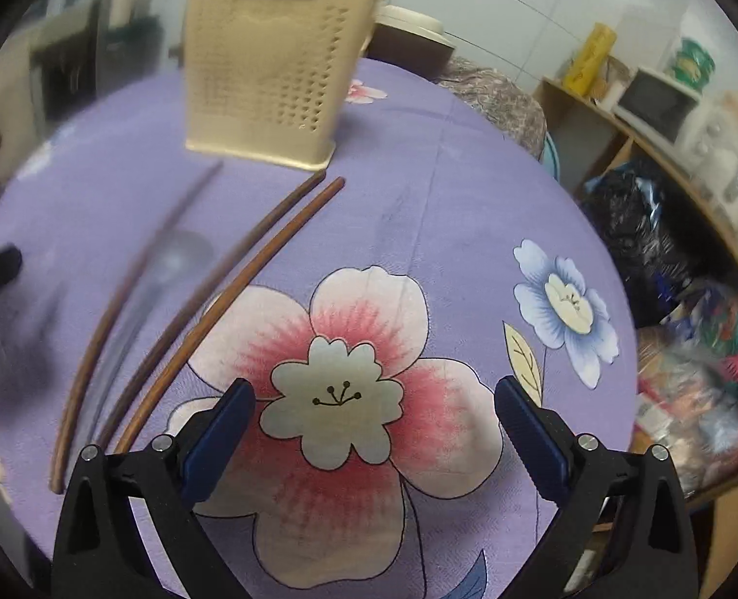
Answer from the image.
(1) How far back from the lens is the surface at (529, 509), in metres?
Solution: 0.115 metres
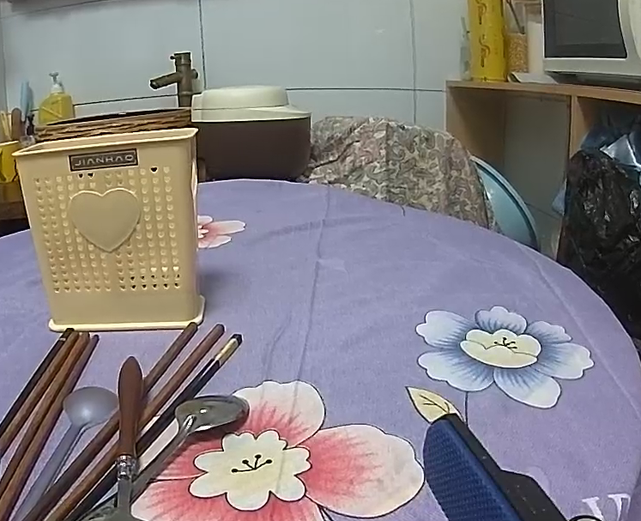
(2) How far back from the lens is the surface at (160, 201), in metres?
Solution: 0.376 metres
